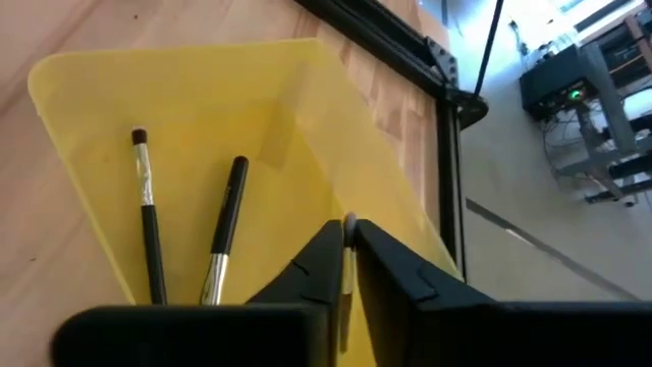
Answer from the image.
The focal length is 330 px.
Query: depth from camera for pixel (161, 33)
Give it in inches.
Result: around 9.9 inches
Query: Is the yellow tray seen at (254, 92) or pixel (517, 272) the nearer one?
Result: the yellow tray seen at (254, 92)
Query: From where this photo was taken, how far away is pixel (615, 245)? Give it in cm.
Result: around 291.1 centimetres
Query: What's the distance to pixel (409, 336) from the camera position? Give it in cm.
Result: around 7.0 centimetres
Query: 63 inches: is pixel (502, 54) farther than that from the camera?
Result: yes
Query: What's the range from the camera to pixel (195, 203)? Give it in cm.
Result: around 21.8 centimetres
